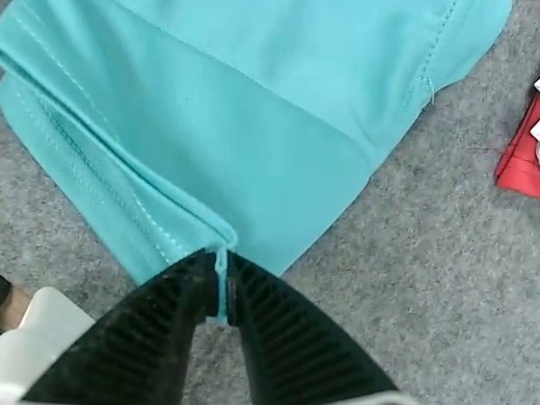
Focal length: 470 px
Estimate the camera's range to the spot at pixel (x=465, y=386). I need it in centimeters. About 29.6 centimeters.
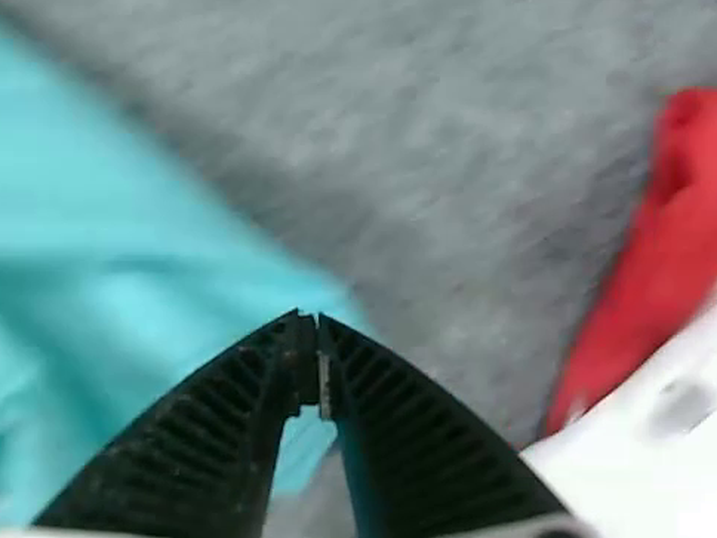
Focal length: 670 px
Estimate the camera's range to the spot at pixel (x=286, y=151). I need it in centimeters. About 18.6 centimeters.
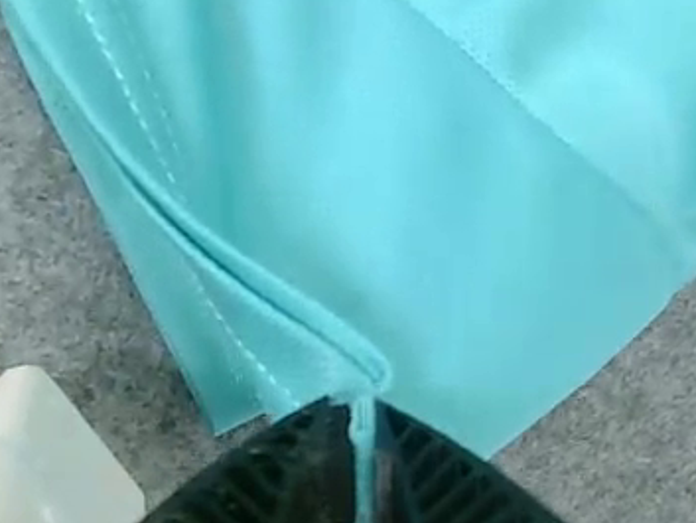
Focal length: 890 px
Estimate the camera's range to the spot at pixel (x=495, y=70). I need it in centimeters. About 20.2 centimeters.
